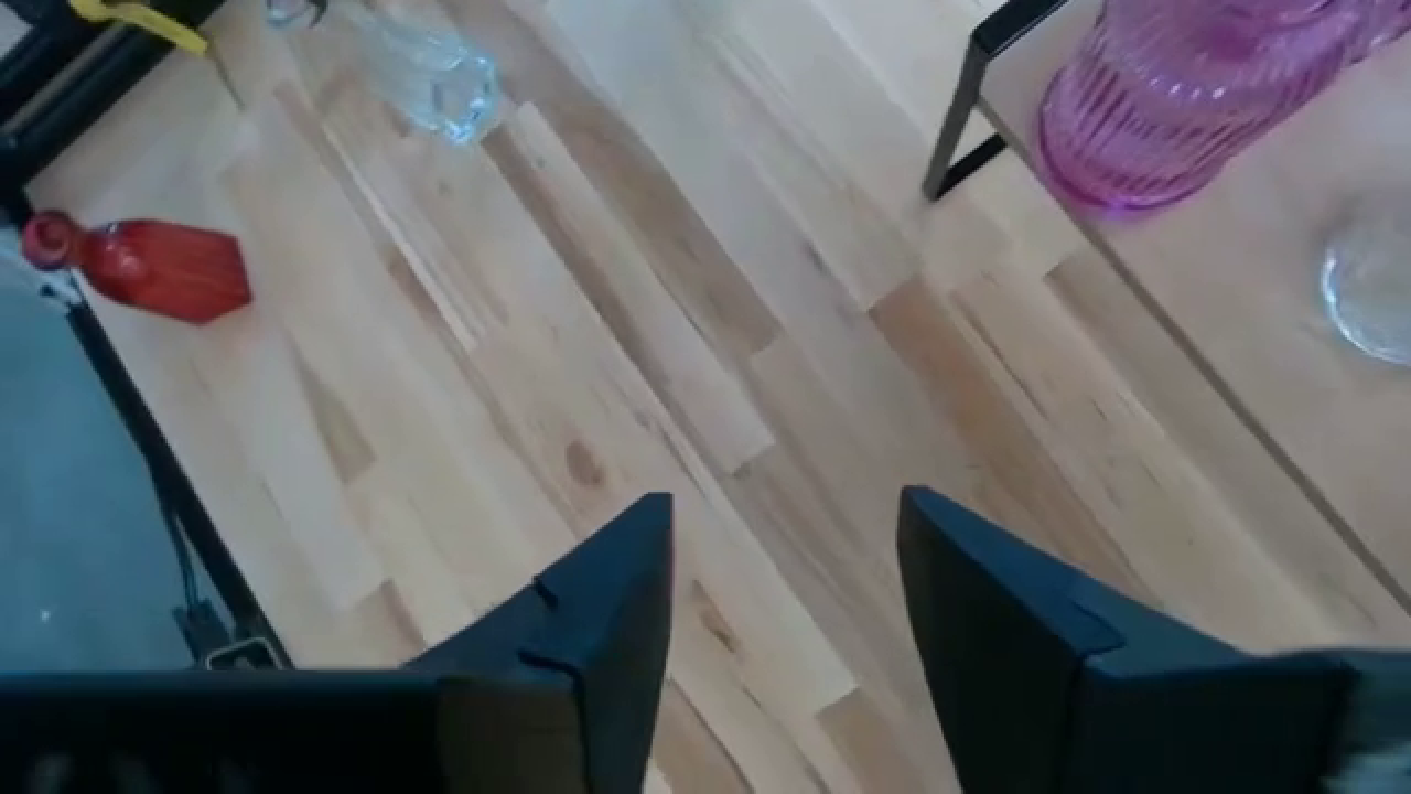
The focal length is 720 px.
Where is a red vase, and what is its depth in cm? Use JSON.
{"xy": [164, 265], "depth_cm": 45.4}
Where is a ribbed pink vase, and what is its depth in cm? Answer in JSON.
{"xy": [1193, 69], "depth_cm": 17.8}
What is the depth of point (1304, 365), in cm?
25.1
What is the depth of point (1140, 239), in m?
0.263
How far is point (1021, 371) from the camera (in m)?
0.408
